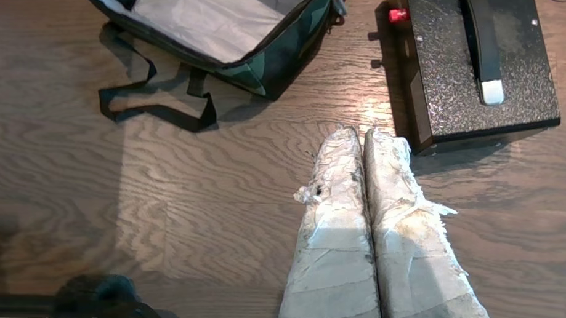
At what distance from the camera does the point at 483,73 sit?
1.460 ft

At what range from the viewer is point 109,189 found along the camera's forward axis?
2.127 ft

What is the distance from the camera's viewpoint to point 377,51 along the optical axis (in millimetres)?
626

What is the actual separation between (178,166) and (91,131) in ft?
0.509

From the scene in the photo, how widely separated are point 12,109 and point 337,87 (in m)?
0.531

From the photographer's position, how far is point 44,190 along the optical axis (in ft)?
2.170

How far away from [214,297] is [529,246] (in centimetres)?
48.5

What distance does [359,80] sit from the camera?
0.623 m

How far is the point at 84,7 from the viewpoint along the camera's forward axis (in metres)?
0.697

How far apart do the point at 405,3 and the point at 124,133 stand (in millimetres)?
470

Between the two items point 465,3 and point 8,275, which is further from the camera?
point 8,275

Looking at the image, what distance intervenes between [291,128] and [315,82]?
3.38 inches

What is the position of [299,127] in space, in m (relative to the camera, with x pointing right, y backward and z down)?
(0.027, -0.624, -0.049)

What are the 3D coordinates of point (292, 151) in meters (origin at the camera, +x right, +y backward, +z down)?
(0.015, -0.620, -0.011)

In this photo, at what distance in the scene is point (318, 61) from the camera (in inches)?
25.05

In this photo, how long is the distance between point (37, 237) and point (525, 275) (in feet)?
2.476

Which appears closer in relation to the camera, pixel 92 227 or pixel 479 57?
pixel 479 57

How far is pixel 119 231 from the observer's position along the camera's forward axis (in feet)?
2.092

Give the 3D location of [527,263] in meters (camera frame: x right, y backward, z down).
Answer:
(0.368, -0.550, 0.158)

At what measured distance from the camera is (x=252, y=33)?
64.5 cm
